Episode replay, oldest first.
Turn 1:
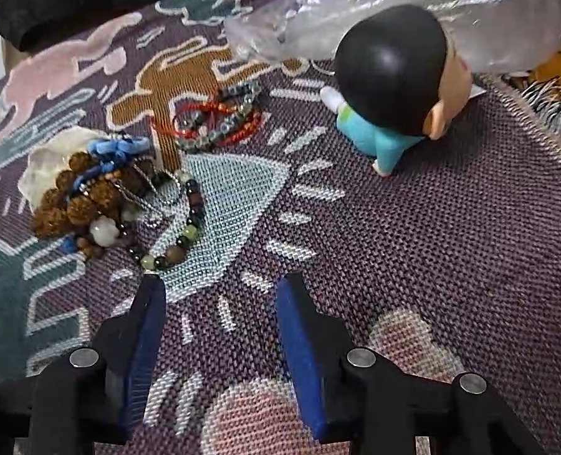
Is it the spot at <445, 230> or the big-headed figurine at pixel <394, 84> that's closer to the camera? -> the big-headed figurine at pixel <394, 84>
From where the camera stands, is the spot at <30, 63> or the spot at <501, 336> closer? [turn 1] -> the spot at <501, 336>
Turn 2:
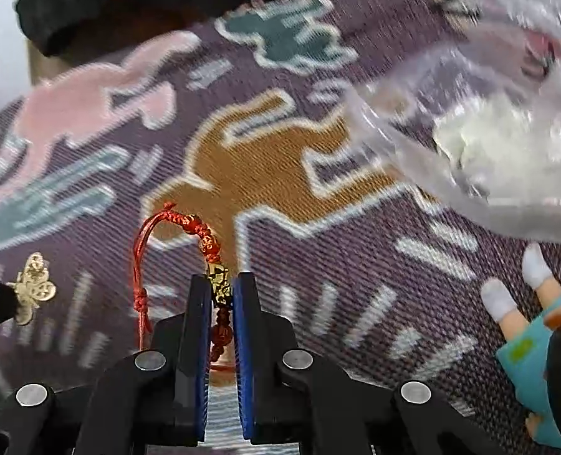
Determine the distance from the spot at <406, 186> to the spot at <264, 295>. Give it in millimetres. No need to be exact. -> 93 mm
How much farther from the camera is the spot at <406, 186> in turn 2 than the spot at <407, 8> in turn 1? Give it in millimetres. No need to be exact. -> 46 mm
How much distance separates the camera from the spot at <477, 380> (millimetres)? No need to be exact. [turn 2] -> 138 mm
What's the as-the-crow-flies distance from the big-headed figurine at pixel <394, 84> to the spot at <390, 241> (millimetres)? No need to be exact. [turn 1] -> 75 mm
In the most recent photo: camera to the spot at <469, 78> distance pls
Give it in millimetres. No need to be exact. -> 185 mm
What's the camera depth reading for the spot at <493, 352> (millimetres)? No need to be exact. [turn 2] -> 142 mm
